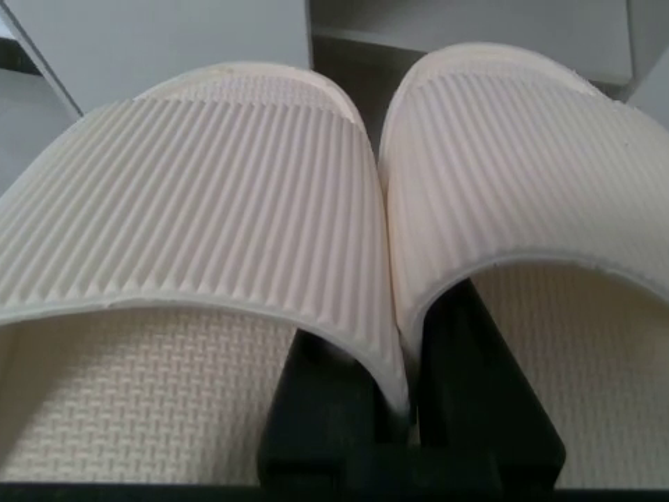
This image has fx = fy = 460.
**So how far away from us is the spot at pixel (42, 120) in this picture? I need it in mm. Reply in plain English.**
Along the camera's viewing axis, the spot at pixel (42, 120) is 842 mm out.

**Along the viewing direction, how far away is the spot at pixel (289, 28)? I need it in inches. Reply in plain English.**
Seen from the camera, the spot at pixel (289, 28) lies at a depth of 12.7 in.

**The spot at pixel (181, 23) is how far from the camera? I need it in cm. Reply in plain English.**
The spot at pixel (181, 23) has a depth from the camera of 34.5 cm.

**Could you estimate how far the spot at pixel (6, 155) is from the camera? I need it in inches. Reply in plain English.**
The spot at pixel (6, 155) is at a depth of 31.8 in.

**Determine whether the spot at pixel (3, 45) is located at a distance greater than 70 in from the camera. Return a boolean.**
false

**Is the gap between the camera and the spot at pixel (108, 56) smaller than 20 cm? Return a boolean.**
false

